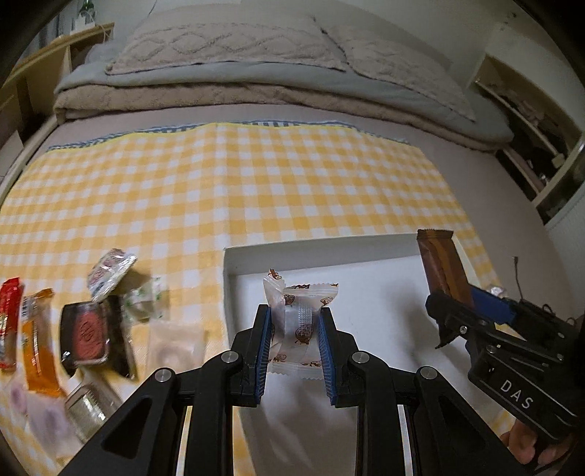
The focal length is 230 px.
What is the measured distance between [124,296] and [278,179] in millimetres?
232

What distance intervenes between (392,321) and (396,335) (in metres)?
0.016

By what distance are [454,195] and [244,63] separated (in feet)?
1.858

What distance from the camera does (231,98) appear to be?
0.452 m

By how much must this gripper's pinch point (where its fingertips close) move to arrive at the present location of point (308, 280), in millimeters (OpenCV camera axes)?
(18, -9, 95)

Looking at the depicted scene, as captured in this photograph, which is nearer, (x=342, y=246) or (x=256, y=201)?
(x=342, y=246)

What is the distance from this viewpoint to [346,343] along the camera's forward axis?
0.283 feet

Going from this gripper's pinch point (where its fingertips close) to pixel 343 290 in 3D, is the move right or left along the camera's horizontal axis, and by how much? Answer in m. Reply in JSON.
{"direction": "right", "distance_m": 0.052}

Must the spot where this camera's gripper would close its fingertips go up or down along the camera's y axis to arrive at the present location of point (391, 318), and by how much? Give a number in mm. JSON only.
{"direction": "down", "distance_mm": 32}

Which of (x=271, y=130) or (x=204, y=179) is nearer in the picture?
(x=204, y=179)

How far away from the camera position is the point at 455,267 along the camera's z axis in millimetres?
154

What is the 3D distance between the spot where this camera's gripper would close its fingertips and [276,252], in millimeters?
89

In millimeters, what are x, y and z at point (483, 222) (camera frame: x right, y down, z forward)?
(431, -70, 376)

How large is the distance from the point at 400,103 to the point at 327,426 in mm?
757

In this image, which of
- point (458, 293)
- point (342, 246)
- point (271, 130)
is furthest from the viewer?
point (271, 130)

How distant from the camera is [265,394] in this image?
6.32 inches

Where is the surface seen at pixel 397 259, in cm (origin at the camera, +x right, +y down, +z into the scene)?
(12.8, 0.7, 25.5)

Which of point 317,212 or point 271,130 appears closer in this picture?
point 317,212

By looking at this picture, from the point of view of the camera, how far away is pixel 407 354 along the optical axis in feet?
0.644

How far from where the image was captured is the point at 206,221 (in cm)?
24.3

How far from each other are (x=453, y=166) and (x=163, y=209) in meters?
0.668

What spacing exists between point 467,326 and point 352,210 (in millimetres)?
205

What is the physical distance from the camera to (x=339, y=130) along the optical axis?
0.388 meters

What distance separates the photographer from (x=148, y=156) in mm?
284

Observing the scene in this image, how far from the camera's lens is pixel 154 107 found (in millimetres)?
400

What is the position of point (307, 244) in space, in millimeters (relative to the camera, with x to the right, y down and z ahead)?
(15, -8, 211)

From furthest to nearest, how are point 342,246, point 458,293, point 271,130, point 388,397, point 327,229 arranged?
point 271,130 → point 327,229 → point 342,246 → point 458,293 → point 388,397
